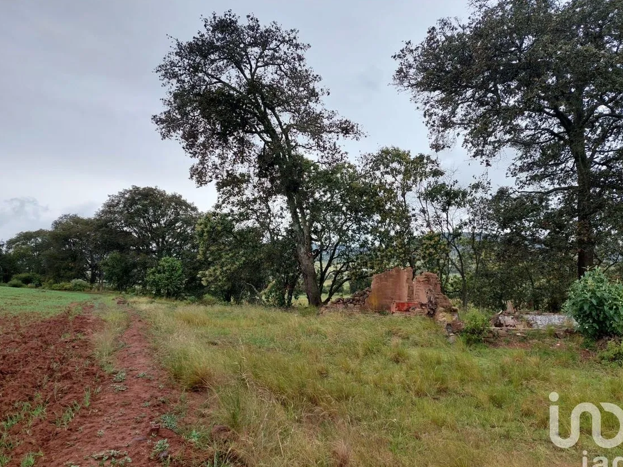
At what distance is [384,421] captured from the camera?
3.75 metres

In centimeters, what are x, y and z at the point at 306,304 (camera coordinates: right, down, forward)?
(-31, 430, 2025)

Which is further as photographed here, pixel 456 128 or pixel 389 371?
pixel 456 128

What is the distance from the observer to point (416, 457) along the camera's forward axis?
9.65 feet

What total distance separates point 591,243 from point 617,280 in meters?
4.39

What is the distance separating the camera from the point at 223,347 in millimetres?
6437

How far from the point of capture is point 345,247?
1790 centimetres

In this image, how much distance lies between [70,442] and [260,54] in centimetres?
1689

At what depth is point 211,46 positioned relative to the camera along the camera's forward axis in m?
15.3

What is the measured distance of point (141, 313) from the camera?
42.0ft

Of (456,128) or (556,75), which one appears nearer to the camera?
(556,75)

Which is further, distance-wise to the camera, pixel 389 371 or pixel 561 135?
pixel 561 135

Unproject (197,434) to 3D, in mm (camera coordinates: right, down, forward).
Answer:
(-1091, 1923, 3169)

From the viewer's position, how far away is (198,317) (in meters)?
10.6

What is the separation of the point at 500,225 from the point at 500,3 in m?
8.06

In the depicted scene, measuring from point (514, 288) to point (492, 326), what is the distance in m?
13.3

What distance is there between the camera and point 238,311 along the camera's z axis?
13536mm

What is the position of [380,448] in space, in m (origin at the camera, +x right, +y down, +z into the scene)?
(0.63, 1.96, 3.01)

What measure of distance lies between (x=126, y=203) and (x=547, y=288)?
3489 centimetres

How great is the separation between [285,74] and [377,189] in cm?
728

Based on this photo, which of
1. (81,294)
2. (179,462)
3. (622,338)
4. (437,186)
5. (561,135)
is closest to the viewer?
(179,462)

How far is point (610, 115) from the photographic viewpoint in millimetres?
10754

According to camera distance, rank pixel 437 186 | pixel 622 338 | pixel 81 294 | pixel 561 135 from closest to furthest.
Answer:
pixel 622 338, pixel 561 135, pixel 437 186, pixel 81 294
